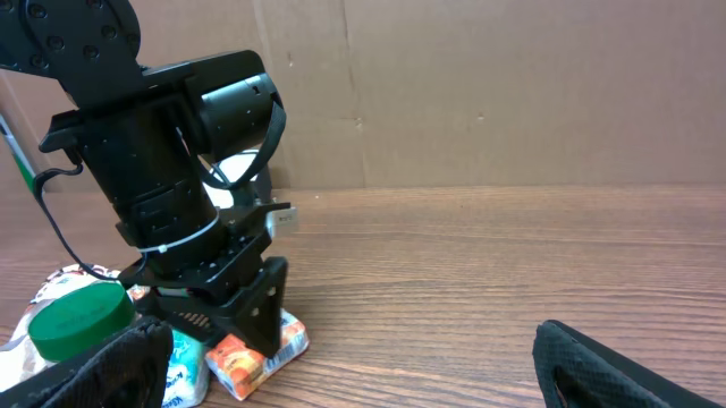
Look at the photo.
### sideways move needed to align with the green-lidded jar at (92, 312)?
left 209 mm

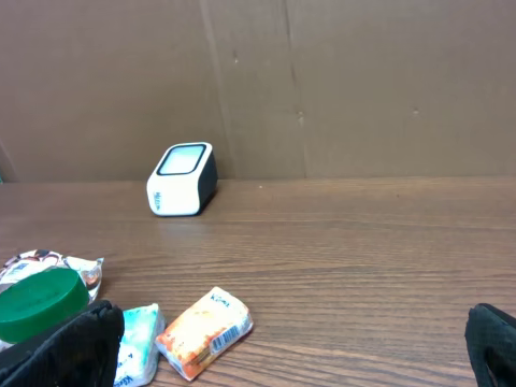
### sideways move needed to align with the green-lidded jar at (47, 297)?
left 208 mm

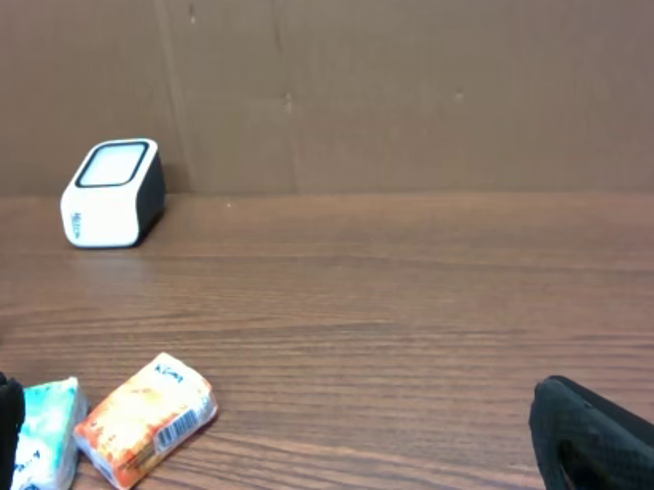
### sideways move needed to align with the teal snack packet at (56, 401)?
left 147 mm

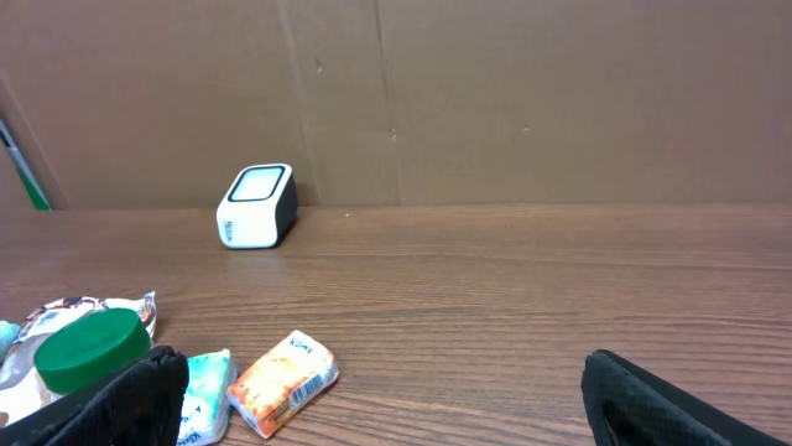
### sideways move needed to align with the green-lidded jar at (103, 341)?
left 208 mm

